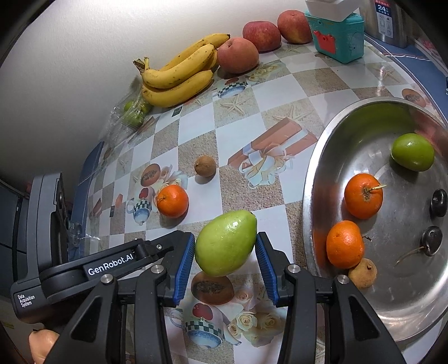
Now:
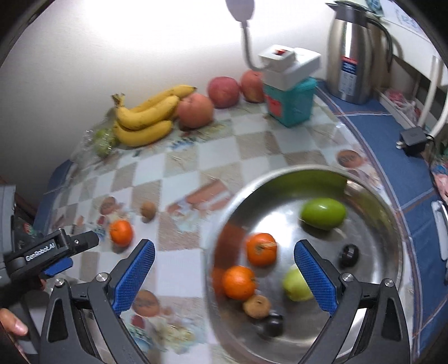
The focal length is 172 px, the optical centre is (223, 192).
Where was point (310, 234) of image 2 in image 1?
[401, 177]
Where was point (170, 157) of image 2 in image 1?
[220, 105]
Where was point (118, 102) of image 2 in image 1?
[142, 67]
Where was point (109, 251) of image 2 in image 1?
[157, 227]
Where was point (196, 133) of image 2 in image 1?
[244, 78]
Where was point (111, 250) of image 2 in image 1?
[160, 225]
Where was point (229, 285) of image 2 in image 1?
[340, 248]
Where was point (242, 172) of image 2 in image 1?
[314, 108]
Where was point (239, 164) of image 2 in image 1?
[308, 101]
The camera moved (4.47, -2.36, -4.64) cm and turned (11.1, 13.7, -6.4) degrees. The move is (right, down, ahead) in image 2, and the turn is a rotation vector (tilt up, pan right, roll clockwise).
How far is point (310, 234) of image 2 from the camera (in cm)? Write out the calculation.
In image 1: (401, 177)
Lens distortion: too large to triangulate
Depth ≈ 18.2 cm
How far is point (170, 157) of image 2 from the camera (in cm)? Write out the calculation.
In image 1: (220, 105)
Lens distortion: too large to triangulate
Depth ≈ 30.0 cm
